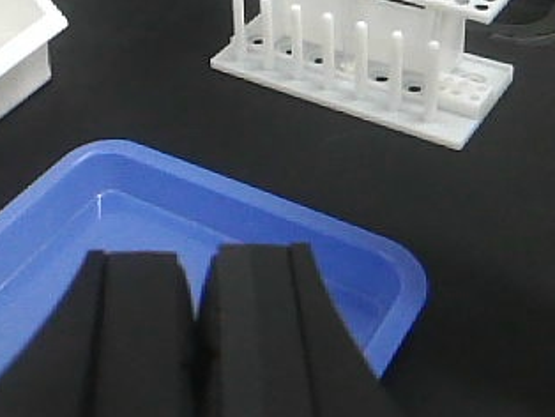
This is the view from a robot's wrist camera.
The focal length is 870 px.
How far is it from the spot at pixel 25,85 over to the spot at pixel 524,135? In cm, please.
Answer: 38.7 centimeters
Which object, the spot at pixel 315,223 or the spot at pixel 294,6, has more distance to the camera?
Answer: The spot at pixel 294,6
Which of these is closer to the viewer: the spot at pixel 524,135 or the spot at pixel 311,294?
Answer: The spot at pixel 311,294
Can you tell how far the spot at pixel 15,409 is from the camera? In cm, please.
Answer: 8.6 centimeters
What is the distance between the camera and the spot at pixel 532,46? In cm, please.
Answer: 71.8 centimeters
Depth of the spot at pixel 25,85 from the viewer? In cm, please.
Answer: 69.3 centimeters
